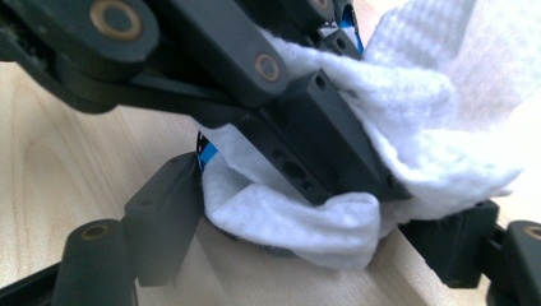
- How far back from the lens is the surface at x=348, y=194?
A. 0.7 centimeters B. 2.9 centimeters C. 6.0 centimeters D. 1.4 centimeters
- C.
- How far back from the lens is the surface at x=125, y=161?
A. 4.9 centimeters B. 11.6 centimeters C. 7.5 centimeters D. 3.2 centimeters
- B.
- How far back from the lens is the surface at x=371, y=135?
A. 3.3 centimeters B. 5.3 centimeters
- B.
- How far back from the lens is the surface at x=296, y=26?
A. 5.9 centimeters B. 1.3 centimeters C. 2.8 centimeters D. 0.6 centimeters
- A.
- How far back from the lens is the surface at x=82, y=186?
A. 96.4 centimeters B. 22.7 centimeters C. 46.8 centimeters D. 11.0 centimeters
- D.
